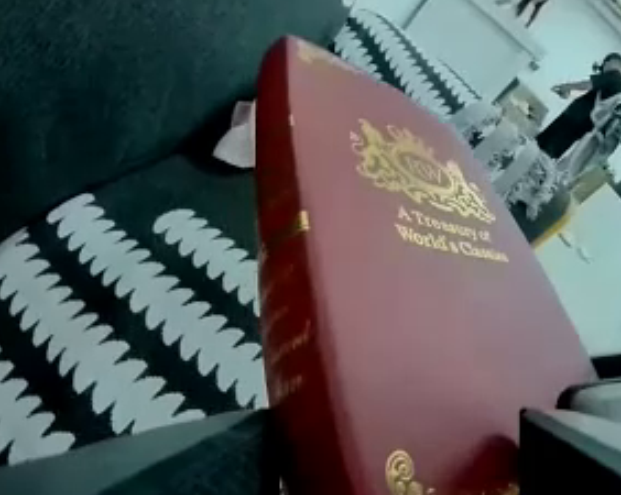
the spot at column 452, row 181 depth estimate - 160 millimetres
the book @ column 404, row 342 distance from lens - 100 millimetres
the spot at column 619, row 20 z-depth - 2750 millimetres
